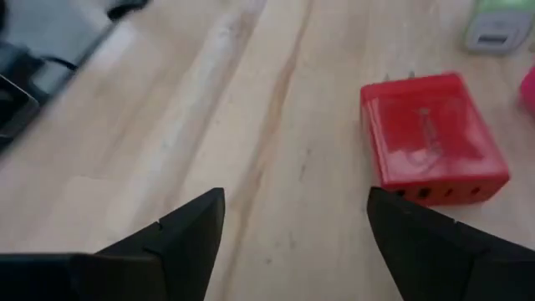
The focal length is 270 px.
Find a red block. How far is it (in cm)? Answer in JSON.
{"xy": [430, 137], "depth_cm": 10.9}
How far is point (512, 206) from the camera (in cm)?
11.2
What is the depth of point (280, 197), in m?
0.143
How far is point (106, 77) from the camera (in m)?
0.265
